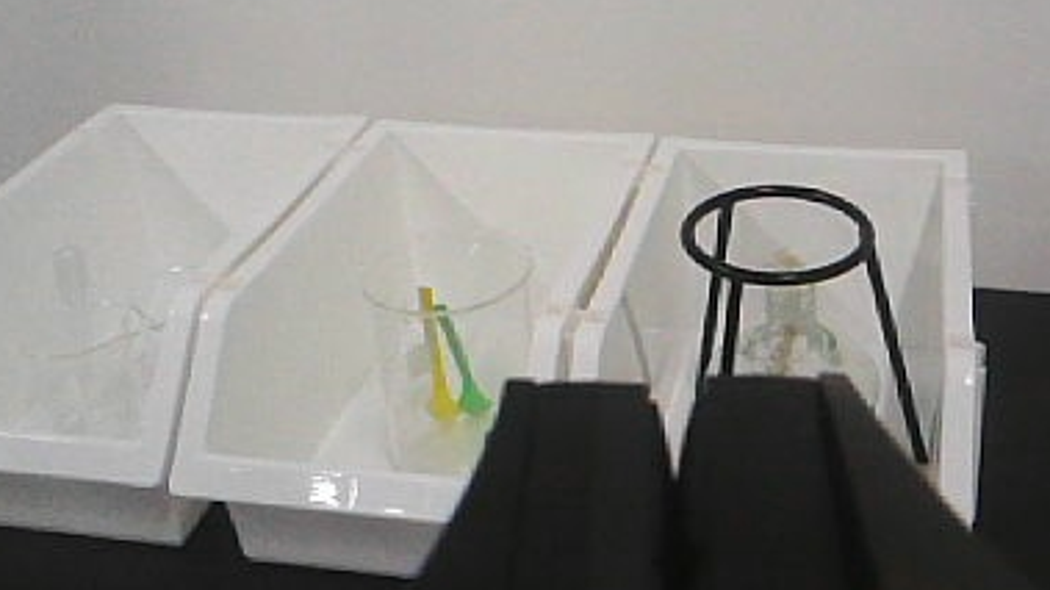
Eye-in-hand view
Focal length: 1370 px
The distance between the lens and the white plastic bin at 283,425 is 24.1 in.
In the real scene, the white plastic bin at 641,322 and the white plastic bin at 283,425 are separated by 6.5 in, point to point.
